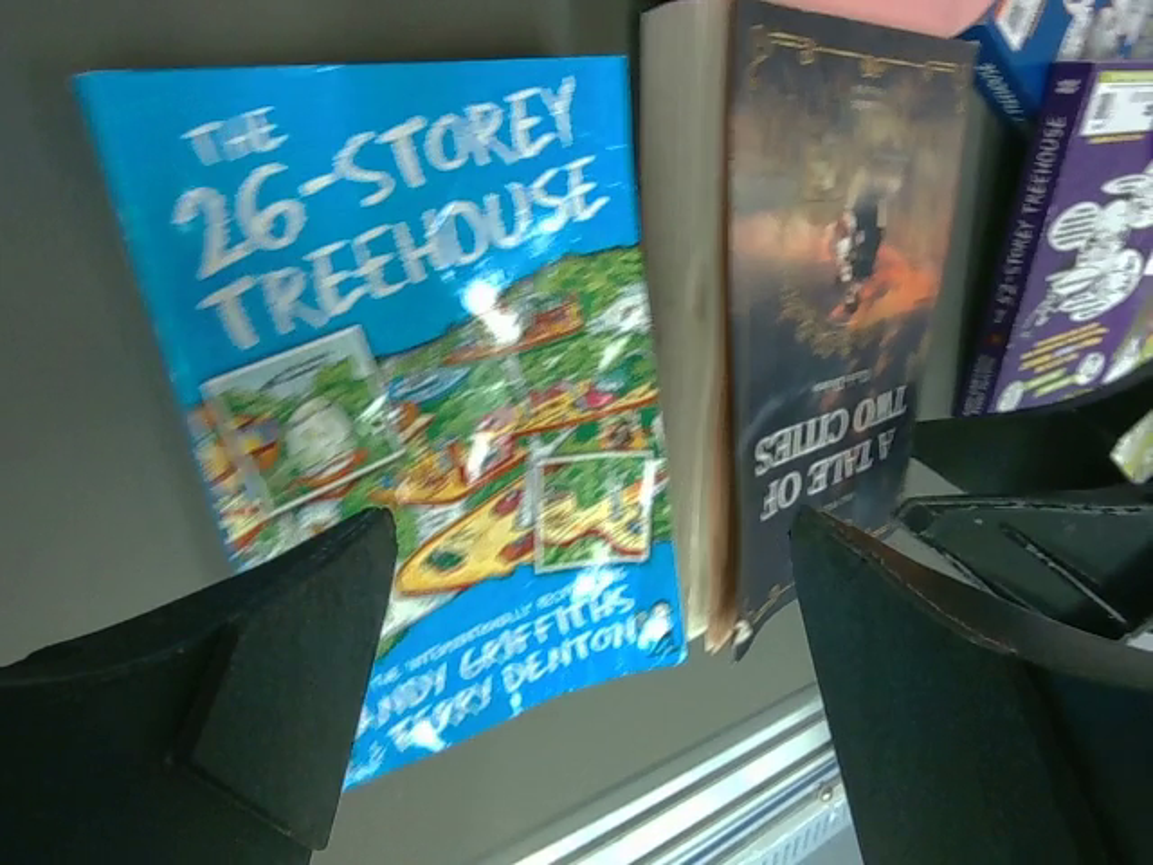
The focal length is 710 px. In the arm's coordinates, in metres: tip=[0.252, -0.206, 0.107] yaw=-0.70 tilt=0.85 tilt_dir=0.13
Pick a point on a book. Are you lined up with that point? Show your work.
Book: at (386, 253)
Going straight down, the gripper lands at: (446, 448)
Offset right in the image: about -0.013 m
Offset up in the image: about 0.054 m
Image right, in the arm's axes = (cos(yaw), sin(yaw)) = (cos(-0.70), sin(-0.70)) = (0.765, -0.644)
Image up, in the arm's axes = (-sin(yaw), cos(yaw)) = (0.644, 0.765)
Move = offset right * image right + offset up * image up = -0.013 * (0.765, -0.644) + 0.054 * (0.644, 0.765) = (0.025, 0.050) m
Goal = tip + move = (0.252, -0.206) + (0.025, 0.050) = (0.277, -0.156) m
Length of the move = sqrt(0.025^2 + 0.050^2) = 0.056 m
Lined up (within 0.02 m)? 0.056 >= 0.02, so no
